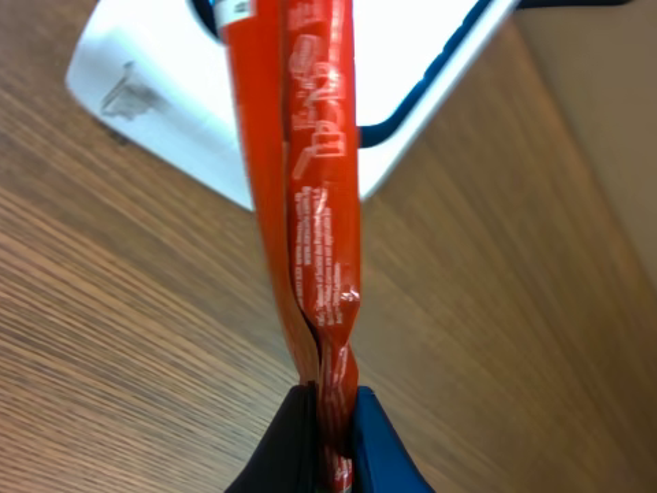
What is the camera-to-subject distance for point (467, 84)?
24.3 cm

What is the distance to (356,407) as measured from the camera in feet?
0.269

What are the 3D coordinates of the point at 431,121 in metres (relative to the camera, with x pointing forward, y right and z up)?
(0.232, 0.054, 0.066)

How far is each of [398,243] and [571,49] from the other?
0.517 ft

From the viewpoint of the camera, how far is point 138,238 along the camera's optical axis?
0.535 feet

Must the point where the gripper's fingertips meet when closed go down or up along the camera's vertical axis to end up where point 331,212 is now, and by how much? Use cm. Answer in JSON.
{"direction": "up", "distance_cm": 4.0}

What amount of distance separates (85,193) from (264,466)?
0.417 feet

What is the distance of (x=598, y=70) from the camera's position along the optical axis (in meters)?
0.257

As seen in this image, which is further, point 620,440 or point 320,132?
point 620,440

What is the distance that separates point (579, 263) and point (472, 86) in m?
0.171

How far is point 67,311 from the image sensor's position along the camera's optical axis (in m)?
0.154

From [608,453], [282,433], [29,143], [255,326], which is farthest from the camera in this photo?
[608,453]

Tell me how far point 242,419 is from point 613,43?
273 millimetres

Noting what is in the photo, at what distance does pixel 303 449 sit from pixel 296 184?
4.2cm

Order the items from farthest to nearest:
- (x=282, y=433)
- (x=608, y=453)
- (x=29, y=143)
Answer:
(x=608, y=453) → (x=29, y=143) → (x=282, y=433)

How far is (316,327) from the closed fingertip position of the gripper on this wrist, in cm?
2.6

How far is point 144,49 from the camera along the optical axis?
0.102 metres

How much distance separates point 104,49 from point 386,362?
7.56 inches

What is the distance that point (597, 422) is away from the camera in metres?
0.381

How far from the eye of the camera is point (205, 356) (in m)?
0.183

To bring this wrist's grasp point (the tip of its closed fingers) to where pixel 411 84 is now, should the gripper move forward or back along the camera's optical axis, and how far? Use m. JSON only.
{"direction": "forward", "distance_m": 0.035}

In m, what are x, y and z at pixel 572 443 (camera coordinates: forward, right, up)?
(0.362, 0.202, -0.163)

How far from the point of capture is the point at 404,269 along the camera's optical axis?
236 mm

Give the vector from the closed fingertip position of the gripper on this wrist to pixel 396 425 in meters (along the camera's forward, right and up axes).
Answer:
(0.154, 0.037, -0.066)

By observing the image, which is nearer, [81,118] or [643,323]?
[81,118]

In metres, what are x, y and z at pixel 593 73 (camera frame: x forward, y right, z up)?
(0.261, 0.158, 0.103)

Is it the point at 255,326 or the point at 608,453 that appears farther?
the point at 608,453
